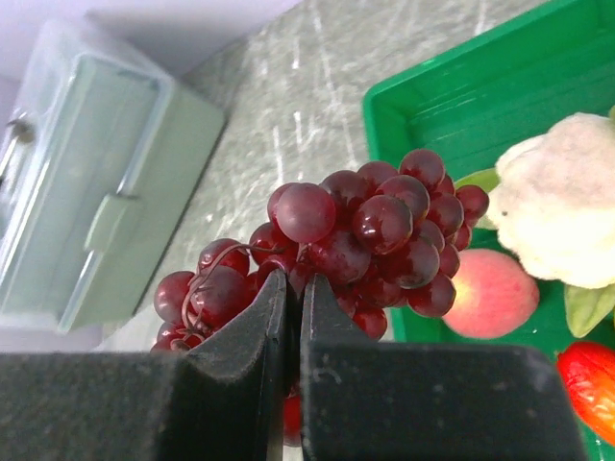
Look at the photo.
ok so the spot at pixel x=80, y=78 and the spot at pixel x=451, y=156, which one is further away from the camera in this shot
Looking at the spot at pixel x=80, y=78 and the spot at pixel x=451, y=156, the one further back is the spot at pixel x=80, y=78.
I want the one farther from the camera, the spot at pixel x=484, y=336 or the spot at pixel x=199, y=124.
Looking at the spot at pixel x=484, y=336 and the spot at pixel x=199, y=124, the one further back is the spot at pixel x=199, y=124.
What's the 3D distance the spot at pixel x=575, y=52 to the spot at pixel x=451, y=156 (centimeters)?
The direct distance between the spot at pixel x=575, y=52 and the spot at pixel x=451, y=156 works out to 12.9 centimetres.
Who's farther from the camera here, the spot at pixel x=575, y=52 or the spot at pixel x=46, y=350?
Between the spot at pixel x=575, y=52 and the spot at pixel x=46, y=350, the more distant from the lens is the spot at pixel x=46, y=350.
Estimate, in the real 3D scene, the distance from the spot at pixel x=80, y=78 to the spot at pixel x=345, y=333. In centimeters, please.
A string stretched from the spot at pixel x=80, y=78 to the spot at pixel x=345, y=333 would measure 51.4 centimetres.
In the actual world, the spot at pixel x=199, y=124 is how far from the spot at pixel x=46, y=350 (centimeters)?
The Euclidean distance from the spot at pixel x=199, y=124 to the spot at pixel x=46, y=350 measures 50.2 centimetres.
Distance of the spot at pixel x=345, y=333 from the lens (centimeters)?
Seen from the camera, the spot at pixel x=345, y=333 lies at a depth of 8.7 centimetres.
